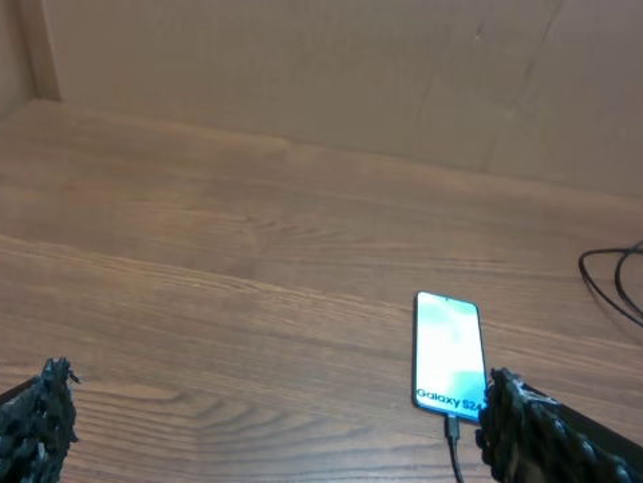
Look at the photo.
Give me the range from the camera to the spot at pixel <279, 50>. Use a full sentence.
The spot at pixel <279, 50> is at a depth of 72.4 cm.
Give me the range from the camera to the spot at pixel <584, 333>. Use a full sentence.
The spot at pixel <584, 333> is at a depth of 56.0 cm.
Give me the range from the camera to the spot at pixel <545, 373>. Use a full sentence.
The spot at pixel <545, 373> is at a depth of 50.2 cm.
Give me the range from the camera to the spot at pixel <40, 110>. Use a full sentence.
The spot at pixel <40, 110> is at a depth of 76.2 cm.
